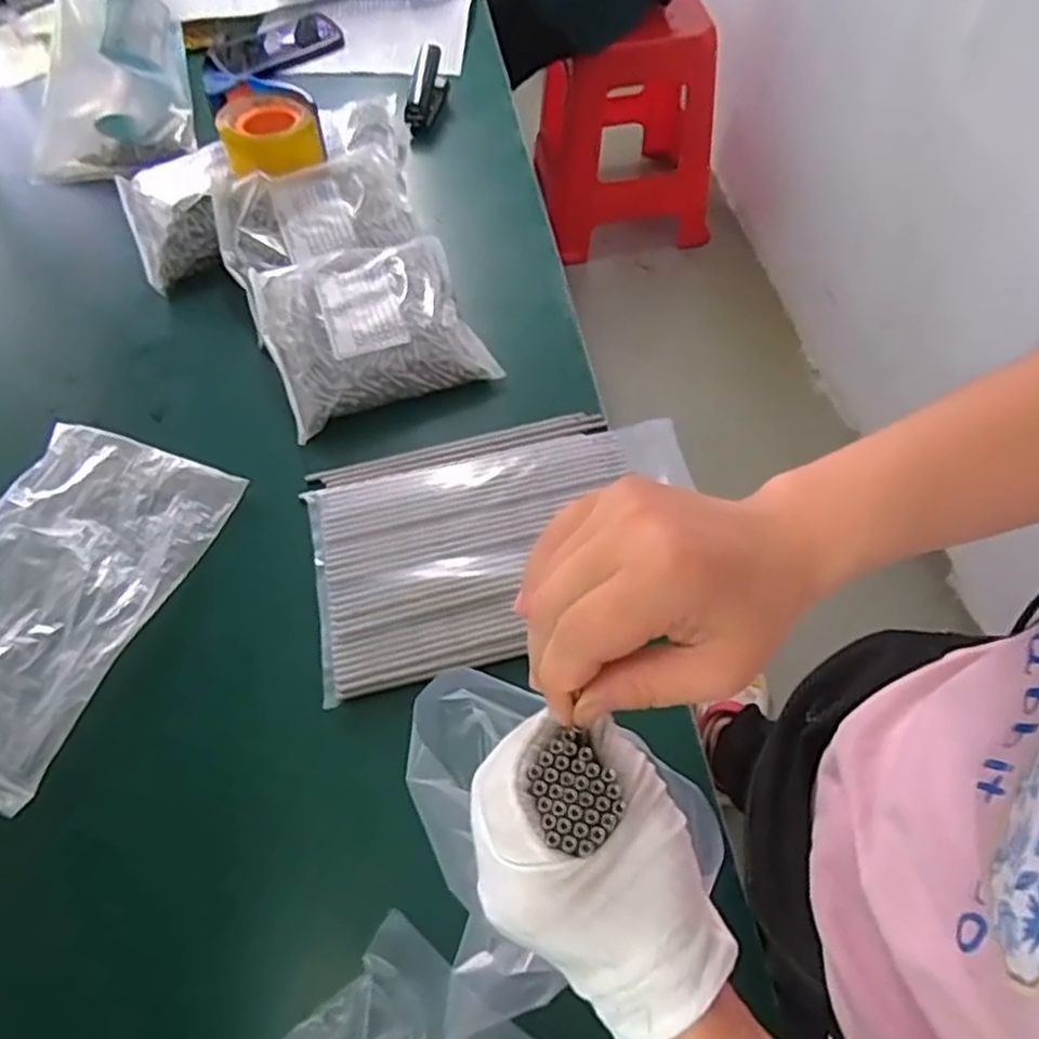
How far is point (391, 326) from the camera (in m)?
0.688
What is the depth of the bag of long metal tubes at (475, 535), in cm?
61.8
